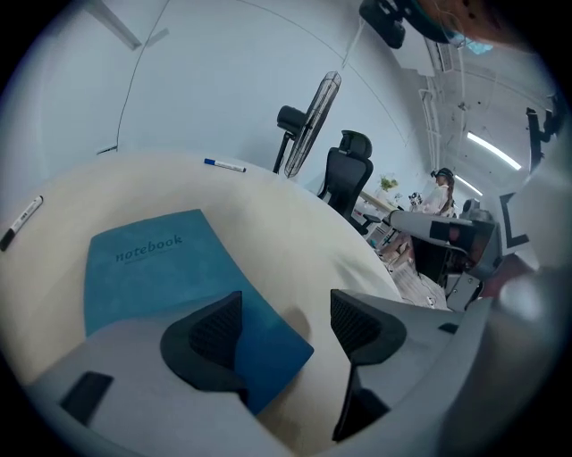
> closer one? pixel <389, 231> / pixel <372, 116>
Pixel <372, 116>.
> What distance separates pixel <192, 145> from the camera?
987 mm.
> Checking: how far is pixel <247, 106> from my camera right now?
975 mm.
